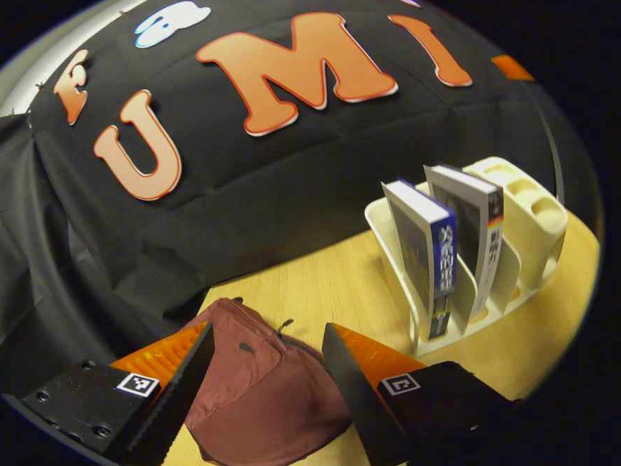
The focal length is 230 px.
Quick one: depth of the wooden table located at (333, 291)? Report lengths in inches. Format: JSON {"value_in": 19.1}
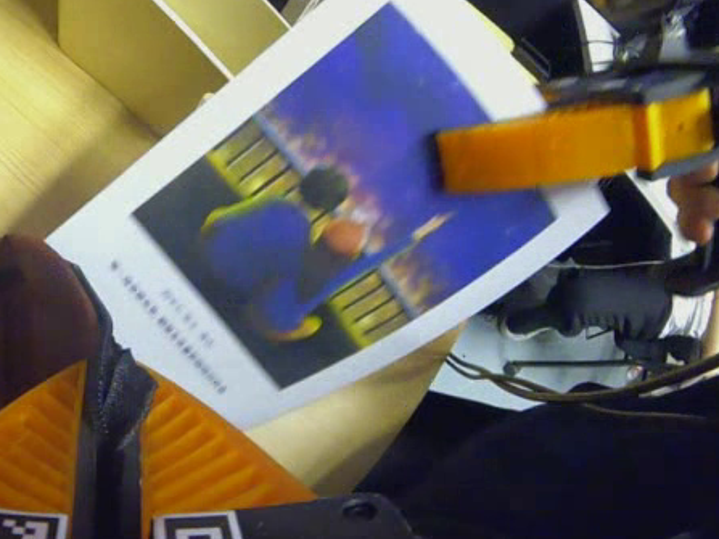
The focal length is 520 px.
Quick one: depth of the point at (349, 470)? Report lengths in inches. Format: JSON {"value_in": 19.5}
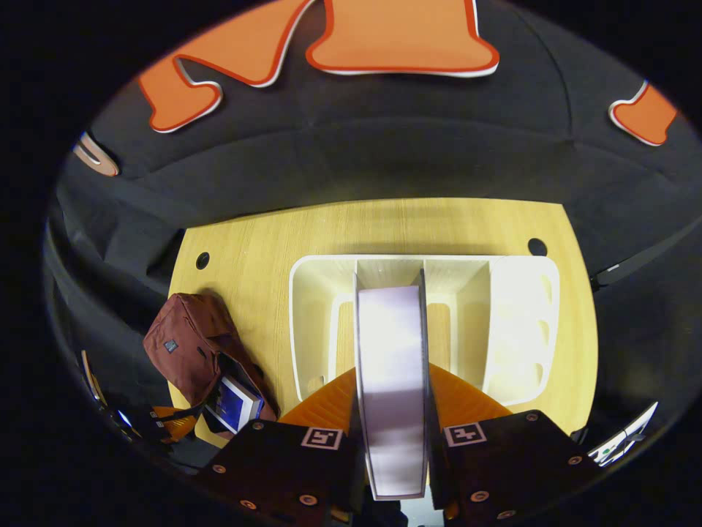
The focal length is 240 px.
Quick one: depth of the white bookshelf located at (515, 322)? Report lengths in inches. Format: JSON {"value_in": 8.8}
